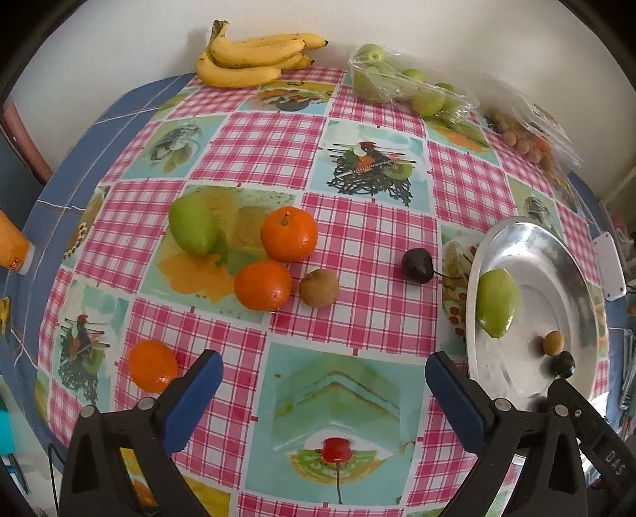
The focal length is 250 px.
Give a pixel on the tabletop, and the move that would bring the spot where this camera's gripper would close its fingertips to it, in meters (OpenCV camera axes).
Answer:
(247, 151), offset (-0.078, -0.169, 0.091)

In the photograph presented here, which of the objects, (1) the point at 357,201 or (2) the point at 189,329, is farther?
(1) the point at 357,201

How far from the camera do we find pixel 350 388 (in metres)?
0.151

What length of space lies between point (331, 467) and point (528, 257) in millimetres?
270

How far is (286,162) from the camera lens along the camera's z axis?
217 mm

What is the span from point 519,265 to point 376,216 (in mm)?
161

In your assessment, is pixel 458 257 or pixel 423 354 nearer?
pixel 423 354

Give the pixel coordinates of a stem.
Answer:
[445, 274]

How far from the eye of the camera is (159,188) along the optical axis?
202mm

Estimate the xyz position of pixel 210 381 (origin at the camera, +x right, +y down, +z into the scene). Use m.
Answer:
(-0.047, 0.042, 0.088)

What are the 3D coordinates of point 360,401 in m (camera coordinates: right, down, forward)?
(0.025, 0.081, 0.148)

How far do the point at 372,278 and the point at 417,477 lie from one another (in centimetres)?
15.9

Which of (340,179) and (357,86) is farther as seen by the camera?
(357,86)

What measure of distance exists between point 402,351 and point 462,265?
3.74 inches

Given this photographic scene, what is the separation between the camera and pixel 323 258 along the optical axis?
18.4 cm

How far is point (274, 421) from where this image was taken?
0.140m

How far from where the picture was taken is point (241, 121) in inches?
9.47

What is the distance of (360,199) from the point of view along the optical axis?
0.670 feet

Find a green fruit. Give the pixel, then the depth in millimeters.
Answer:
[193,224], 157 millimeters

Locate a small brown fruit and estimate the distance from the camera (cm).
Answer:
(318,287), 15.3 cm

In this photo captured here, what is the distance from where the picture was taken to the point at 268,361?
0.509ft
